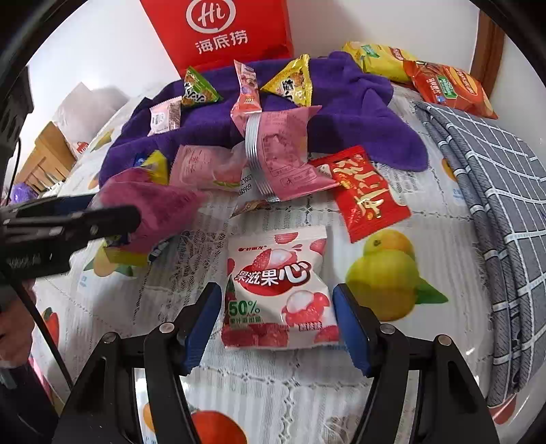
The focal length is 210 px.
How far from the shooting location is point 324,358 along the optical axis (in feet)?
0.339

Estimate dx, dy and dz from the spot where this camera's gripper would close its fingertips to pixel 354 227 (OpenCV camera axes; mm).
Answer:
(50, -40, 6)

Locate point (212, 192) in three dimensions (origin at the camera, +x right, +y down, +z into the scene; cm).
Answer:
(-5.7, -3.6, 17.6)

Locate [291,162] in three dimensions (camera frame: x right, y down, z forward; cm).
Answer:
(0.9, -4.4, 12.7)

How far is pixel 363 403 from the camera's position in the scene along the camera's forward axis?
0.086 meters

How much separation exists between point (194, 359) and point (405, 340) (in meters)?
0.083

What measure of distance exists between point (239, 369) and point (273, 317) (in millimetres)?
43

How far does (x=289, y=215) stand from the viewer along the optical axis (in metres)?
0.155

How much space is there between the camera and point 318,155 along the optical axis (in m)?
0.178

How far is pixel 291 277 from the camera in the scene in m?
0.117

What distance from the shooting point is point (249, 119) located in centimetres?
12.5

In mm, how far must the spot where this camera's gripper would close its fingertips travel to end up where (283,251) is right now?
25

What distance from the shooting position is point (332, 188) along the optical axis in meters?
0.152

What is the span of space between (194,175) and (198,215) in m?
0.035

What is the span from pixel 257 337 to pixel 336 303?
0.150ft

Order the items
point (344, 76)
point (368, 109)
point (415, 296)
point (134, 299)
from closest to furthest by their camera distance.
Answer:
point (415, 296) → point (134, 299) → point (368, 109) → point (344, 76)

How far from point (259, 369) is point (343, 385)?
5.1 centimetres

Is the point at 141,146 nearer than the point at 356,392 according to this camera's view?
No

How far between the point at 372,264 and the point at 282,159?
0.292 ft

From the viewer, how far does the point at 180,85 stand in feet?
0.944

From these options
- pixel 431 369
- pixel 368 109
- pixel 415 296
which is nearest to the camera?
pixel 431 369

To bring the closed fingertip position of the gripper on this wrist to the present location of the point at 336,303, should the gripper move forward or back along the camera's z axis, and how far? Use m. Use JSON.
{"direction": "back", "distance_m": 0.024}

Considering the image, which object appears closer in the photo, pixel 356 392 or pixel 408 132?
pixel 356 392

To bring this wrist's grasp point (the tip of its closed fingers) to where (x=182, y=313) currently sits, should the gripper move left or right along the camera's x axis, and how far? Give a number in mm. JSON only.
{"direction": "left", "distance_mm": 44}

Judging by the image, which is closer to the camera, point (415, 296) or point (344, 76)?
point (415, 296)

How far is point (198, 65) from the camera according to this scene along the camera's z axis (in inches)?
11.28

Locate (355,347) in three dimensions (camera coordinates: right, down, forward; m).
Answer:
(0.032, 0.048, 0.074)
